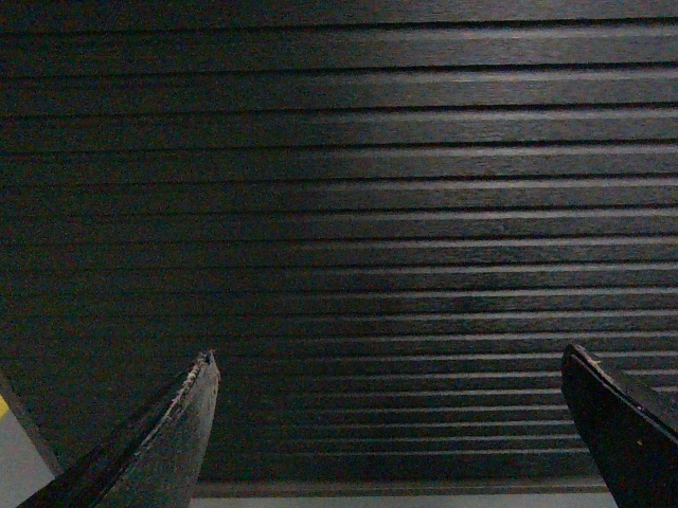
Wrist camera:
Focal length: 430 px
What's the depth of point (487, 164) in this frame, in inches?
11.0 inches
Who is nearer to the camera, point (567, 274) or point (259, 62)?
point (259, 62)
Is point (566, 140) further away from the camera than point (103, 323)?
no
From this vantage point, how far off is point (110, 267), in inches?
12.5 inches
